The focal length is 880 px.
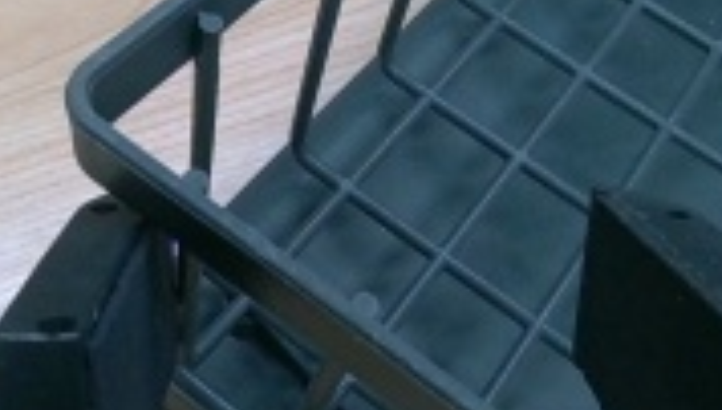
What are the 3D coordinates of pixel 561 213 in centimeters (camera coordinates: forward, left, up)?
(20.0, -4.4, -0.2)

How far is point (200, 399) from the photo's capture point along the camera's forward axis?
13.8 centimetres

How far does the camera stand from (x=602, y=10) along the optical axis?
0.237m

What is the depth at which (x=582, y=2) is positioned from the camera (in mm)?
238

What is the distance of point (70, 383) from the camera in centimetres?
7.3

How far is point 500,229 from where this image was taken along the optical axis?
19.5 centimetres

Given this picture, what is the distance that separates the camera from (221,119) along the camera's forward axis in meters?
0.211

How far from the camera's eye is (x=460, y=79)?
0.217 m

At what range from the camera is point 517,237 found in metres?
0.195

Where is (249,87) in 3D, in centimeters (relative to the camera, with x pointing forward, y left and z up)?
(21.7, 2.8, 2.9)

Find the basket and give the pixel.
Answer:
(569, 99)
